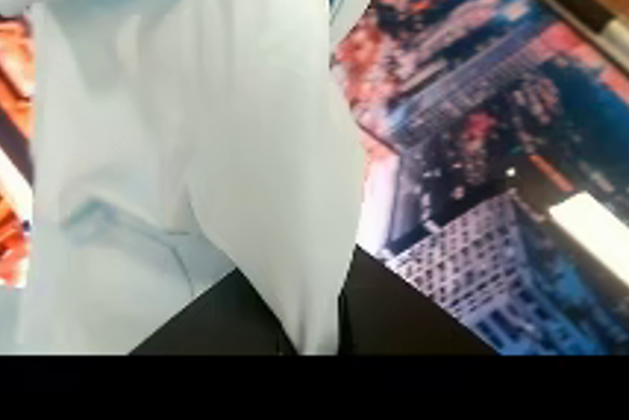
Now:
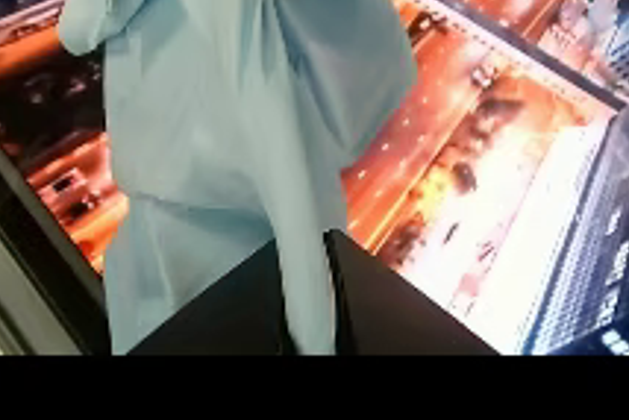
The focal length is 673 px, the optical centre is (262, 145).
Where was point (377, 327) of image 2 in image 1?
on the gripper
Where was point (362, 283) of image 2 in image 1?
on the gripper
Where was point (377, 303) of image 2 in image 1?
on the gripper
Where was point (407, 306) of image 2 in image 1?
on the gripper
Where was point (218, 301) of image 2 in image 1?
on the gripper
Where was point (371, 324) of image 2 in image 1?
on the gripper
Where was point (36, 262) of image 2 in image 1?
out of view
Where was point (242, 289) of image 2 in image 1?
on the gripper
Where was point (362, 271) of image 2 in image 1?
on the gripper
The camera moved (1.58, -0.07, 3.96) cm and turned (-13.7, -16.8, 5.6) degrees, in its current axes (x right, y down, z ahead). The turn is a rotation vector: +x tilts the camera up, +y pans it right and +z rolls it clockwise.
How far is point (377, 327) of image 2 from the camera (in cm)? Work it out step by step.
In image 1: it moves with the camera, so can't triangulate
Estimated depth ≈ 11.1 cm
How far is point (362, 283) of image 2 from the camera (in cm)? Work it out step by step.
In image 1: it moves with the camera, so can't triangulate
Estimated depth ≈ 13.0 cm
